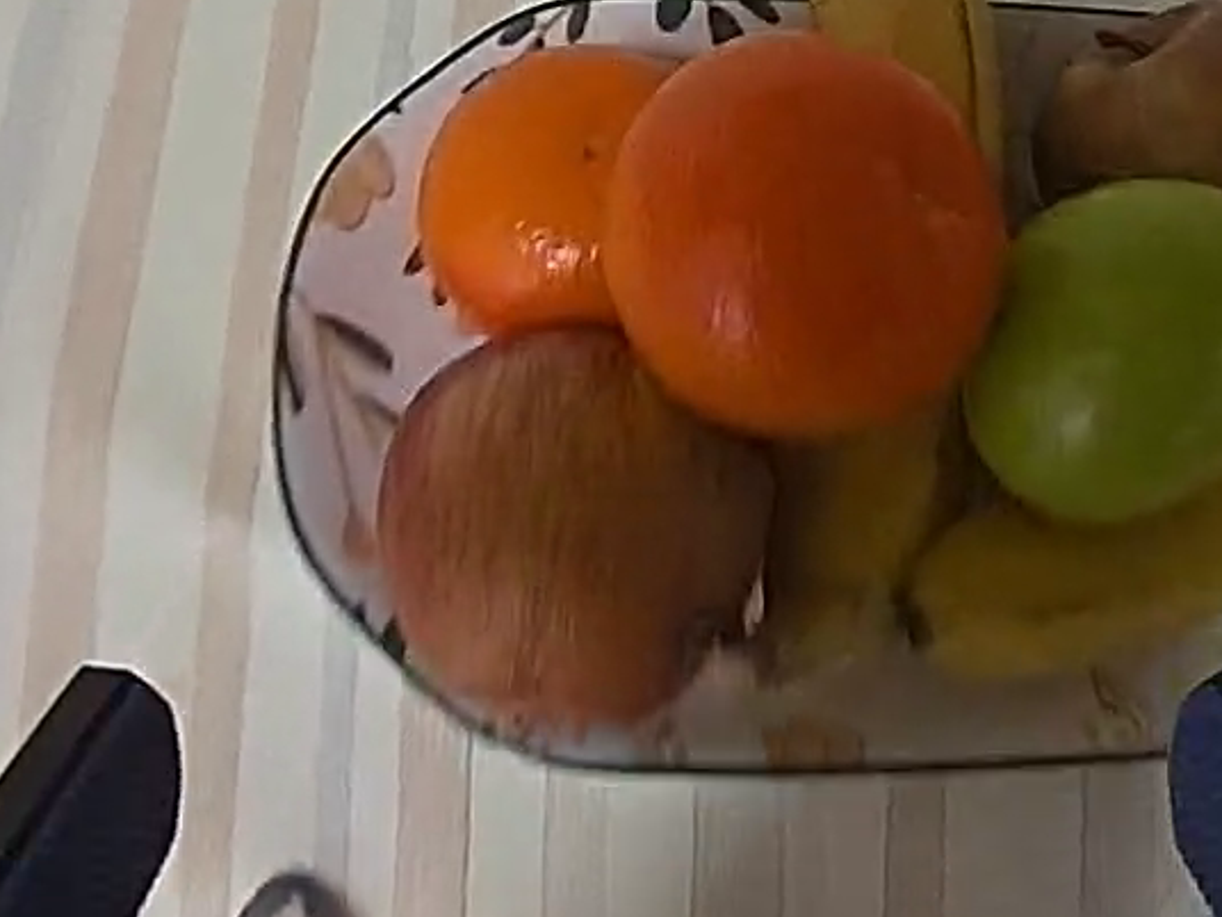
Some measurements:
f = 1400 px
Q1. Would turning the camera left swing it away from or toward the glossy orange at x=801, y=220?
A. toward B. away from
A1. B. away from

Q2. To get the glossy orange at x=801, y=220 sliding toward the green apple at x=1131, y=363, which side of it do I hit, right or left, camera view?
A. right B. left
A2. B. left

